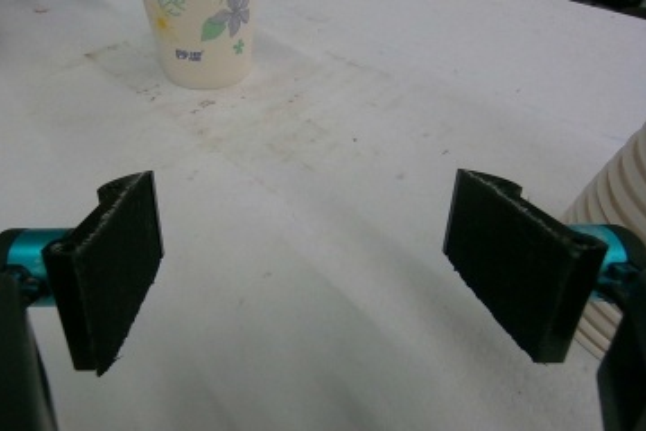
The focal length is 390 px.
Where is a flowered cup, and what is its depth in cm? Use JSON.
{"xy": [201, 29], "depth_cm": 20.1}
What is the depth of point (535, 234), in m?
0.08
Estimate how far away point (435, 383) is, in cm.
11.7
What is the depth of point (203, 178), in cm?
17.5
